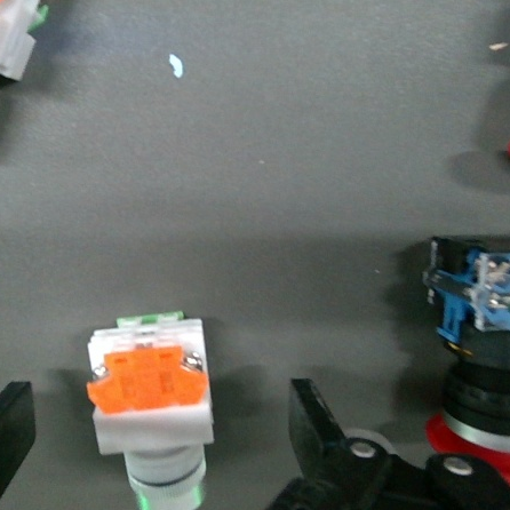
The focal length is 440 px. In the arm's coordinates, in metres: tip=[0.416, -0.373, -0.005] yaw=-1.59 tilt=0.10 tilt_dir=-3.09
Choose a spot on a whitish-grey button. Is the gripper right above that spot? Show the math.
Whitish-grey button: at (151, 404)
Going straight down, the gripper lands at: (163, 410)
Error right in the picture: about -0.001 m
Error up in the picture: about 0.017 m
Picture right, in the arm's axes = (cos(yaw), sin(yaw)) = (cos(-1.59), sin(-1.59)) = (-0.019, -1.000)
Picture up, in the arm's axes = (-sin(yaw), cos(yaw)) = (1.000, -0.019)
Move = error right * picture right + error up * picture up = -0.001 * (-0.019, -1.000) + 0.017 * (1.000, -0.019) = (0.017, 0.001) m
New position = tip + move = (0.416, -0.373) + (0.017, 0.001) = (0.433, -0.372) m
Length of the move = sqrt(0.017^2 + 0.001^2) = 0.017 m
Lined up (within 0.02 m)? 0.017 < 0.02, so yes
